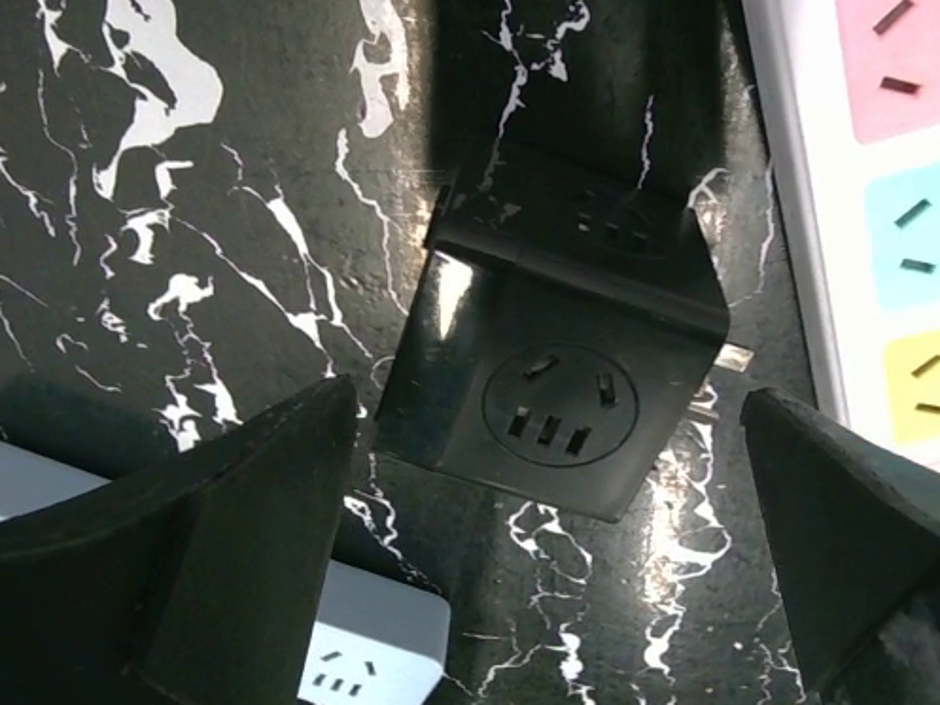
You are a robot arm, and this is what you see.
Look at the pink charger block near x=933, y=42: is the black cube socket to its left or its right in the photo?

left

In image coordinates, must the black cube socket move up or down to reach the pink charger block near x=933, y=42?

up

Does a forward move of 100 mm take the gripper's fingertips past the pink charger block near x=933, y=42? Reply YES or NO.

YES

